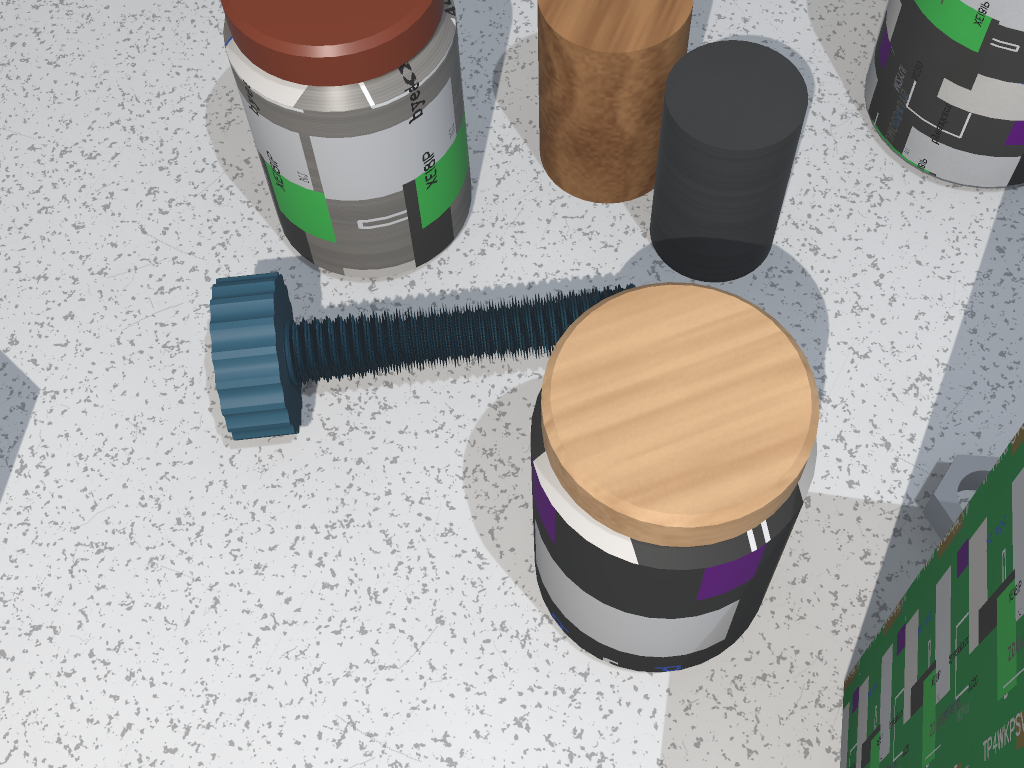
Is the bolt located at column 293, row 352 in excess of 60 centimeters from the lens? Answer: No.
farther from camera: point column 960, row 739 than point column 940, row 518? Answer: No.
closest to cam between point column 920, row 702 and the cylinder located at column 606, row 91? Answer: Point column 920, row 702.
Depth reading at point column 357, row 487? Answer in centimeters. Round it. Answer: 39 centimeters.
